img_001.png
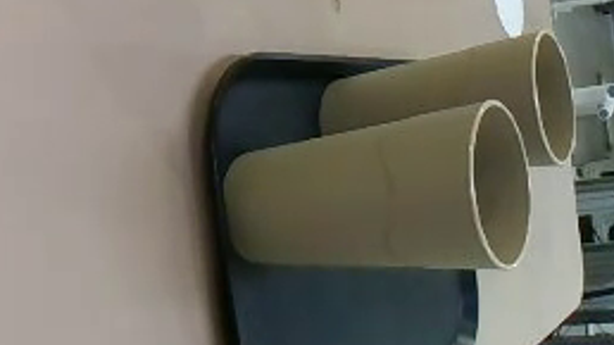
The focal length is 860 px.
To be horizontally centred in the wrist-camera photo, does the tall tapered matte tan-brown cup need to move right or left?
left

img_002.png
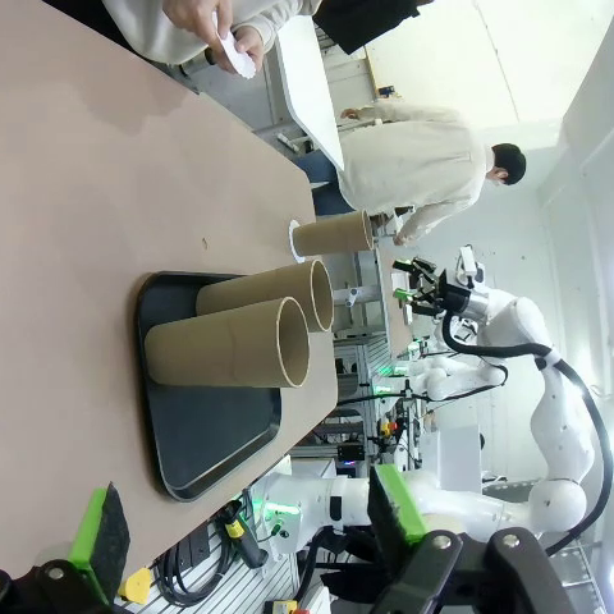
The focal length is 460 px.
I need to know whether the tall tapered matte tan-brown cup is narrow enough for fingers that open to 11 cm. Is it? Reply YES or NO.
YES

